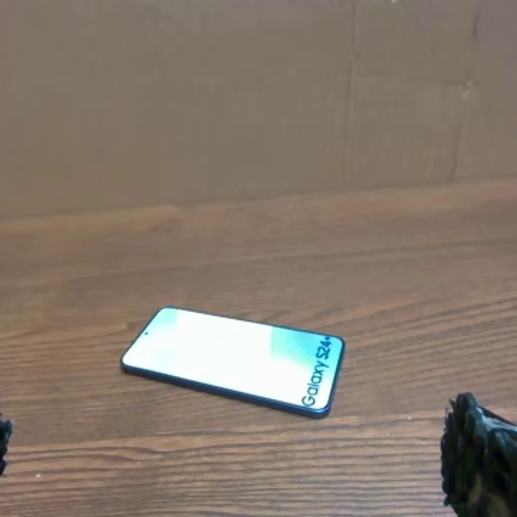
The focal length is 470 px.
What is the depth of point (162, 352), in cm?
35.8
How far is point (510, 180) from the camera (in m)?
0.605
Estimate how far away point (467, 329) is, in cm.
36.5
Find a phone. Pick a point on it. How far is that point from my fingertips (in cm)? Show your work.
Where the fingertips would meet: at (225, 424), depth: about 9.5 cm
Phone: at (236, 361), depth: about 34.3 cm
Ahead = object depth - fingertip depth = 34.3 - 9.5 = 24.8 cm
Right of the fingertips: about 0.6 cm
Down from the fingertips: about 4.1 cm
Straight-line distance = sqrt(ahead^2 + right^2 + down^2) = sqrt(24.8^2 + 0.6^2 + 4.1^2) = 25.1 cm
